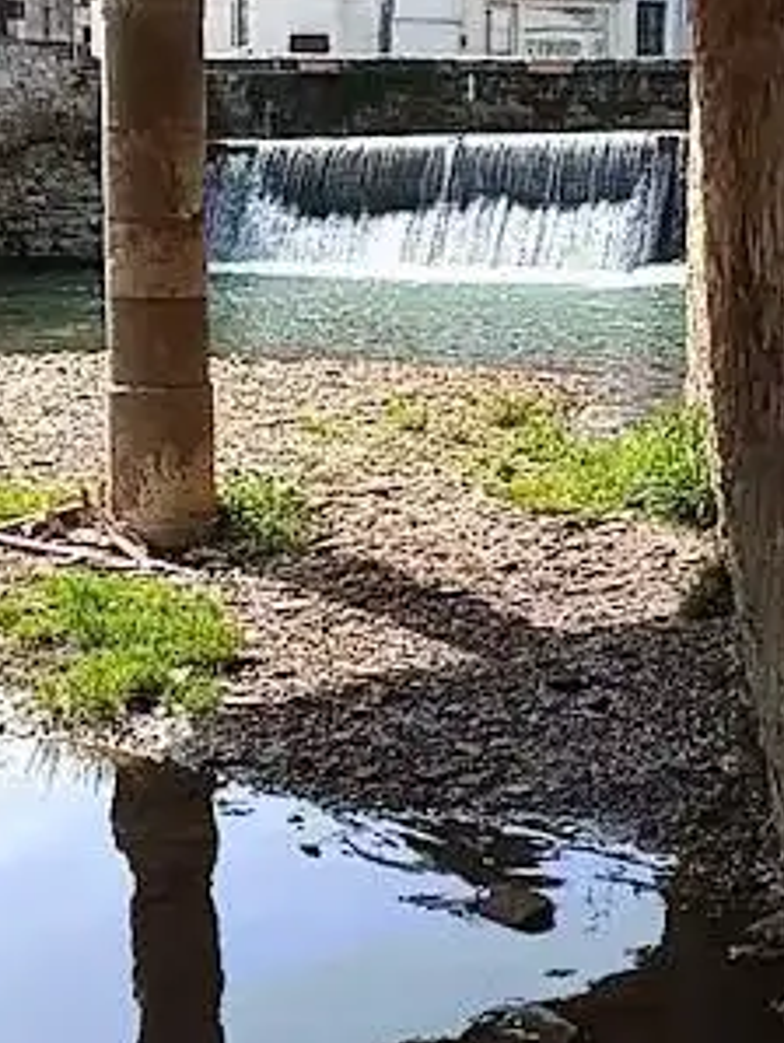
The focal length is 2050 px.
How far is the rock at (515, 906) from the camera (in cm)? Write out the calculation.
Opposite edges: (478, 892), (554, 920)
True size ≈ 19.8 cm
Apparent size = √((554 - 478)² + (920 - 892)²) = 81 px
Depth = focal length × true size / apparent size = 2050 × 19.8 / 81 = 501.1 cm
